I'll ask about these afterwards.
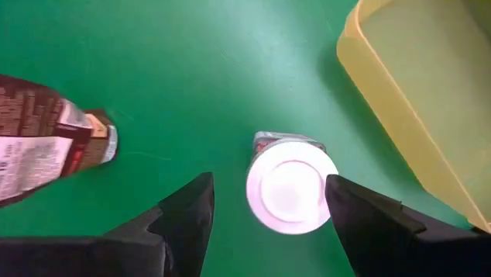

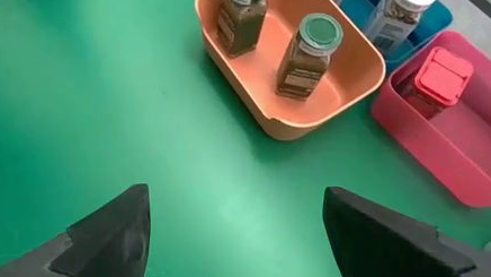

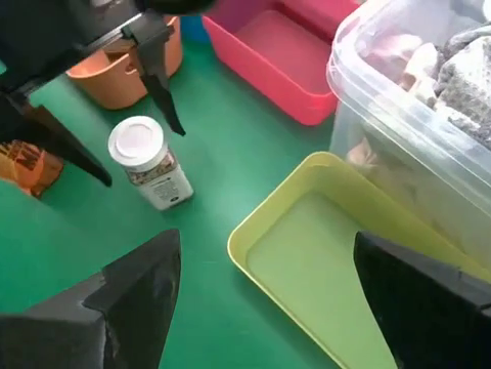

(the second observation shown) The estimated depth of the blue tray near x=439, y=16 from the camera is 48.7cm.
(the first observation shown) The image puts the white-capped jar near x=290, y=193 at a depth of 11.4cm.
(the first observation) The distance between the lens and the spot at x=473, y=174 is 21.8cm.
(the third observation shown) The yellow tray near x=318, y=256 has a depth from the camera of 32.4cm.
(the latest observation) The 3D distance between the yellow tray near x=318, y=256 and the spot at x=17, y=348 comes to 30.7cm.
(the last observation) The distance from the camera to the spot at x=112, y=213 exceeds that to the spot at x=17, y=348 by 31.8cm.
